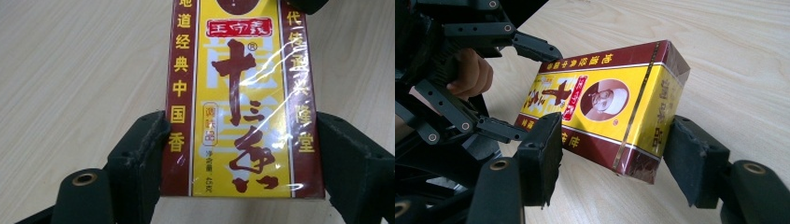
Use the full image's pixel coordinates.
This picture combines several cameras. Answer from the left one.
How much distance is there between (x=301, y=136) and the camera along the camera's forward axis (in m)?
0.082

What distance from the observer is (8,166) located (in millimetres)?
231

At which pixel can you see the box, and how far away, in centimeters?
[240,91], 8.8 centimeters

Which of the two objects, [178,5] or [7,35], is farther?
[7,35]

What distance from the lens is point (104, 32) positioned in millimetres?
290

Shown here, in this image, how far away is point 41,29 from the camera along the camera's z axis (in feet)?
1.095

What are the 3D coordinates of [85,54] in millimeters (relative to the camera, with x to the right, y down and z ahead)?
(-120, -61, 280)

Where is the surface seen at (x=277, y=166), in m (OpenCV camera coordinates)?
(0.026, 0.018, 0.080)

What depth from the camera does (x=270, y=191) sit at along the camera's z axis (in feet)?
0.257

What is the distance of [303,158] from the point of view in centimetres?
8.0

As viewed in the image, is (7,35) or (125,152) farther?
(7,35)

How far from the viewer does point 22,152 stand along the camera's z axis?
0.235 m

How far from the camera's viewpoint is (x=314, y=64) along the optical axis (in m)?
0.187

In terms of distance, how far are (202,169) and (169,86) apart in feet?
0.104

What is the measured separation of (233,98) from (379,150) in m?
0.046

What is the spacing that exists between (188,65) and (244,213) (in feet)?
0.337

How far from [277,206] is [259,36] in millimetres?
104

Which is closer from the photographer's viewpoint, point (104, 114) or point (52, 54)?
point (104, 114)
